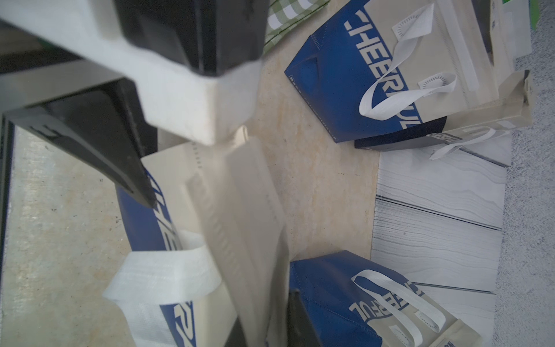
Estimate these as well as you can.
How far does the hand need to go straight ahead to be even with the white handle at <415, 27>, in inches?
Approx. 8.1in.
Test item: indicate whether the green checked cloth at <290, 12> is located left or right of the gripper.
Right.
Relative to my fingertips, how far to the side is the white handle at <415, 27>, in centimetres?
Right 15.5cm.
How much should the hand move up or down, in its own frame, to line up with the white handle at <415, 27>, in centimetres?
Up 13.8cm.
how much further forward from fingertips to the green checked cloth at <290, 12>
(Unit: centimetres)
Approx. 39.4cm.
